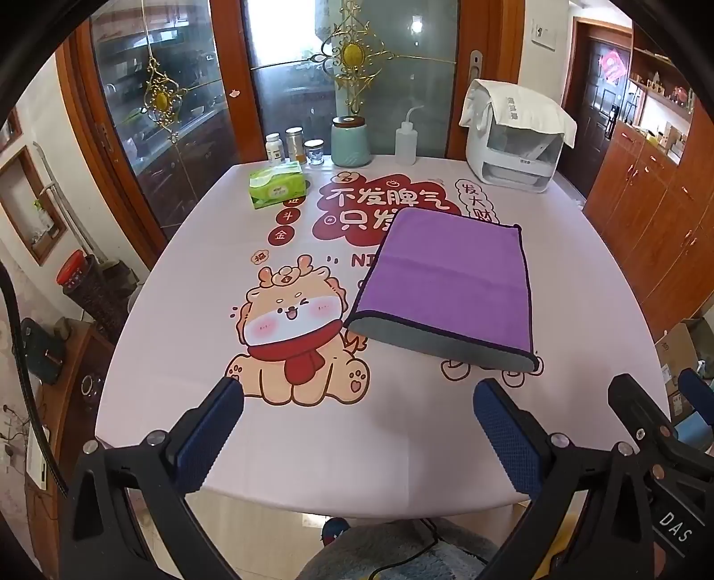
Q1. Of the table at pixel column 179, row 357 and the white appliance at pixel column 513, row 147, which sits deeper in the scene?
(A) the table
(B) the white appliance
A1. B

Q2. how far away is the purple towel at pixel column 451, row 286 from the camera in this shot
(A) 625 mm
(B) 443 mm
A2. B

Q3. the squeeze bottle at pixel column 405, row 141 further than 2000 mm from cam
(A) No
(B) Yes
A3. A

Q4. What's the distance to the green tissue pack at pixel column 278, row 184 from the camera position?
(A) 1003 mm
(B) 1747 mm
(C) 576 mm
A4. C

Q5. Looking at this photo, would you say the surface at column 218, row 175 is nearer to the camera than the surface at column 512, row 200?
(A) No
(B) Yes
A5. A

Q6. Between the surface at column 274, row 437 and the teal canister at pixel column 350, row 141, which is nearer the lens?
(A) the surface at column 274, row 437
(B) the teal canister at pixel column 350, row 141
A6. A

